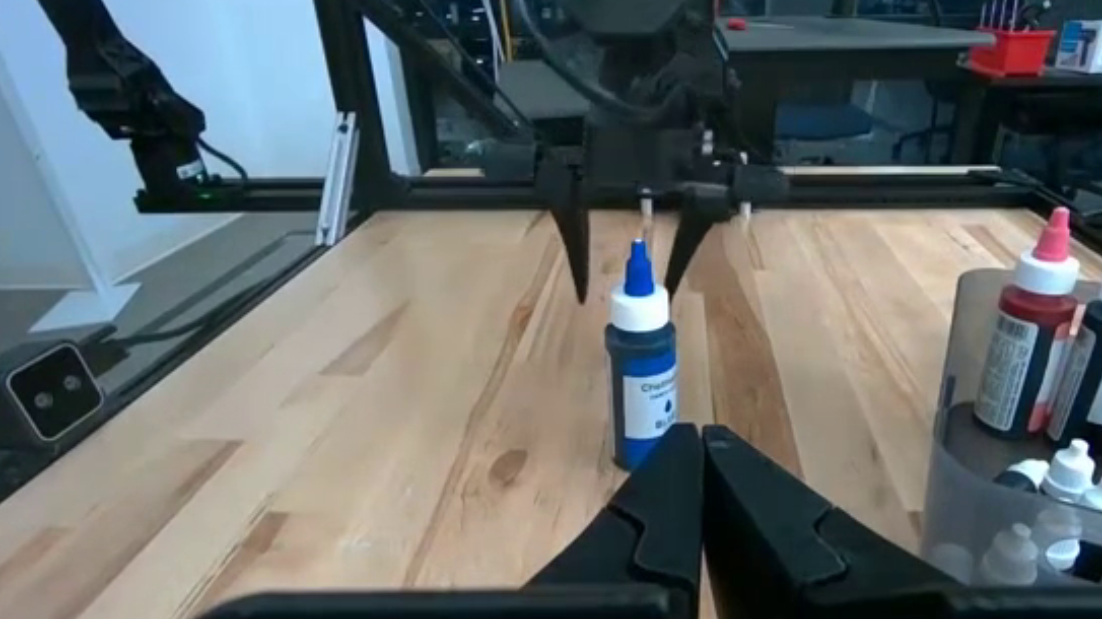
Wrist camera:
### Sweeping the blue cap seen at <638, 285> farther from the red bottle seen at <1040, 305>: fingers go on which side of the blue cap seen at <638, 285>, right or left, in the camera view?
Right.

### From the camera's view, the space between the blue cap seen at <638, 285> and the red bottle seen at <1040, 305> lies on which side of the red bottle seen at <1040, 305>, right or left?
Left.

